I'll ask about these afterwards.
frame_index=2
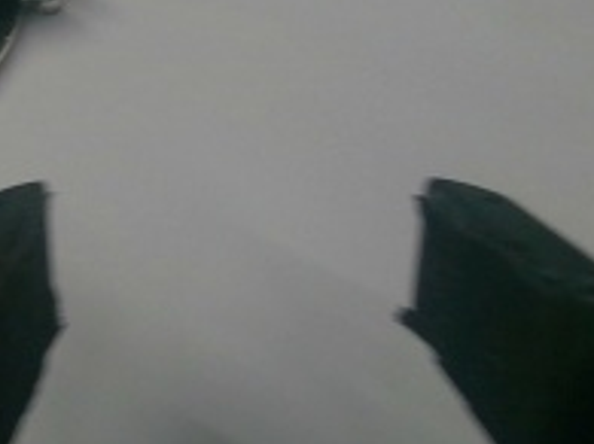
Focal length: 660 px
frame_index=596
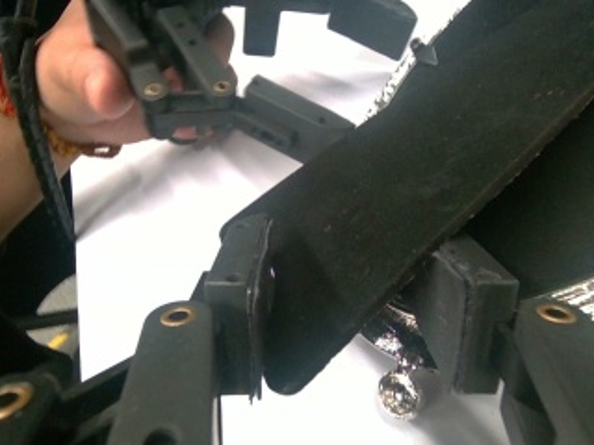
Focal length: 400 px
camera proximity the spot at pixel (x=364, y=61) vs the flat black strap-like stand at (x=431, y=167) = flat black strap-like stand at (x=431, y=167)
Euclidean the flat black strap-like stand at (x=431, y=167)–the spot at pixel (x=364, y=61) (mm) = 152
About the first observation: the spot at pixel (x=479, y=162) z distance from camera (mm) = 207
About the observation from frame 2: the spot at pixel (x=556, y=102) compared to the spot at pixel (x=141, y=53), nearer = spot at pixel (x=141, y=53)
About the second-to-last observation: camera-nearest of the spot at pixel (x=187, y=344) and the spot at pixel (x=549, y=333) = spot at pixel (x=549, y=333)
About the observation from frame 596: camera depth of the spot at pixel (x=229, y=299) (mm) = 72
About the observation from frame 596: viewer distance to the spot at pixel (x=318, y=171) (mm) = 118
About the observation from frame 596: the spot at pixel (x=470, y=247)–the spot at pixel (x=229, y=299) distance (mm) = 47
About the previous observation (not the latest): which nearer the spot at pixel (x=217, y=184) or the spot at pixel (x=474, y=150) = spot at pixel (x=217, y=184)
